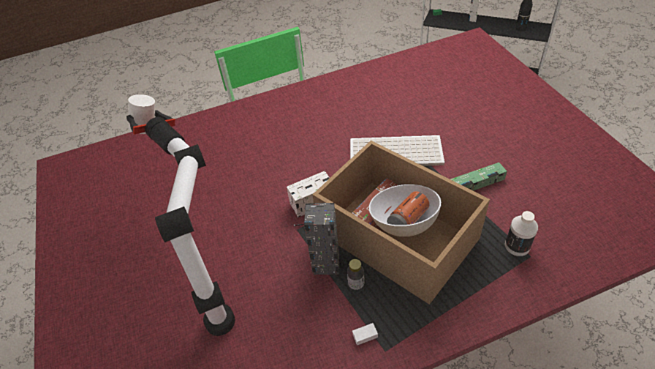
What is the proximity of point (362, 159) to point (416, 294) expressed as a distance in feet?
1.345

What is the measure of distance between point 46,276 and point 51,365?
11.30 inches

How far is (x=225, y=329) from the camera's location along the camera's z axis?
1.239 meters

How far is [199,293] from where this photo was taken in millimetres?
1142

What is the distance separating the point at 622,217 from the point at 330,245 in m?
0.846

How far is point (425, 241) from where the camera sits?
139.4cm

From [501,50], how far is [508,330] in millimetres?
1212

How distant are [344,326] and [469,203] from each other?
1.500 feet

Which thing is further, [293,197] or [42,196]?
[42,196]

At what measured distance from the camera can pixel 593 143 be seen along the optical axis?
160.7cm

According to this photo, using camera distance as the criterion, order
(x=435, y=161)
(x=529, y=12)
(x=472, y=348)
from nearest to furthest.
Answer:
(x=472, y=348), (x=435, y=161), (x=529, y=12)

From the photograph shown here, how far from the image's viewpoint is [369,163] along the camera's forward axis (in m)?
1.484

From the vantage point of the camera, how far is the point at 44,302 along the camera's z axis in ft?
4.455

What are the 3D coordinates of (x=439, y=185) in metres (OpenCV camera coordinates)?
(0.306, 0.003, 1.347)

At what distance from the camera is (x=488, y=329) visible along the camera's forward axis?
1.213m

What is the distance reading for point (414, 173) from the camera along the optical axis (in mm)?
1386

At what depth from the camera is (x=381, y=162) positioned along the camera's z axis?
1457mm

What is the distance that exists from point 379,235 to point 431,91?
0.825 meters

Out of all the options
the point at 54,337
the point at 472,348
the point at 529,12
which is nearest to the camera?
the point at 472,348

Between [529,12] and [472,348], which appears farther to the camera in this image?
[529,12]

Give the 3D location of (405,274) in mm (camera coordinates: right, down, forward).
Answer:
(197, 227, 1254)

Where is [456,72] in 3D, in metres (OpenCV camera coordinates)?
(0.499, -0.431, 1.912)

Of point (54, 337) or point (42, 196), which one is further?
point (42, 196)
